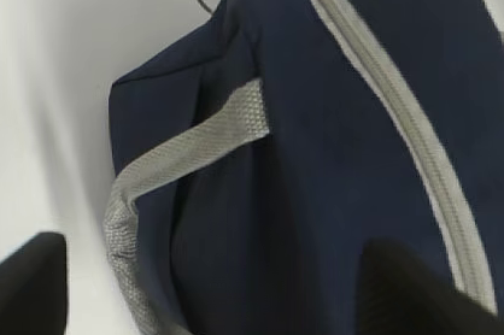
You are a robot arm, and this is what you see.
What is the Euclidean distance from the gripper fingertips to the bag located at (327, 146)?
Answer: around 98 mm
